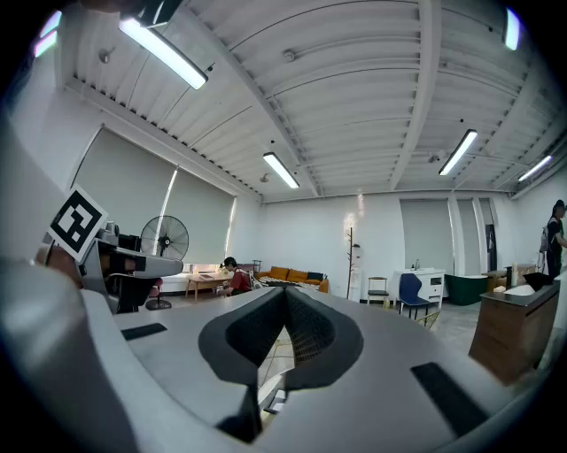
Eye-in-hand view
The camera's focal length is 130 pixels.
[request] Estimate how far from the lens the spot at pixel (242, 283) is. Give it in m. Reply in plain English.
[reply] Seen from the camera, the spot at pixel (242, 283) lies at a depth of 2.084m.
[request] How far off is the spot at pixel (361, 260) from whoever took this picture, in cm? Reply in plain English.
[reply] Along the camera's viewing axis, the spot at pixel (361, 260) is 279.3cm out.
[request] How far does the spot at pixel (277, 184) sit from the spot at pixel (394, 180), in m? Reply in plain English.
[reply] The actual distance between the spot at pixel (394, 180) and the spot at pixel (277, 184) is close to 2.845m.
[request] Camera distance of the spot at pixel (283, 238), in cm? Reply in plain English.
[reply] From the viewpoint of this photo, the spot at pixel (283, 238) is 385.4cm away.
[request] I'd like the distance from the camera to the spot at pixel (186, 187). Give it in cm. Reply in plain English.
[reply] Looking through the camera, the spot at pixel (186, 187) is about 243.7cm away.
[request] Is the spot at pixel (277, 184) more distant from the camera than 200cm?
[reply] Yep.
